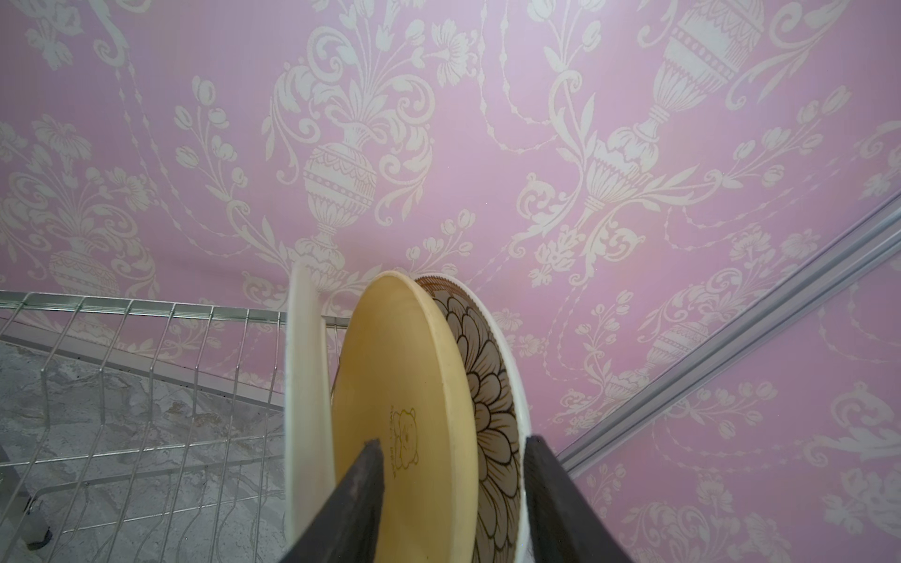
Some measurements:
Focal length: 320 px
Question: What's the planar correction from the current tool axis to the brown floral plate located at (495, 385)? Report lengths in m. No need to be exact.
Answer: right by 0.02 metres, down by 0.03 metres

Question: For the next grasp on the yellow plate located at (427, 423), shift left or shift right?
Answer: left

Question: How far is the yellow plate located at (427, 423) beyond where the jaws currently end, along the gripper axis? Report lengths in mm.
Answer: 44 millimetres

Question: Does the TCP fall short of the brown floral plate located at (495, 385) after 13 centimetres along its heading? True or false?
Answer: false

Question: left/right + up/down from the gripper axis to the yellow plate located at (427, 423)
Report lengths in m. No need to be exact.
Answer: left by 0.01 metres, down by 0.04 metres

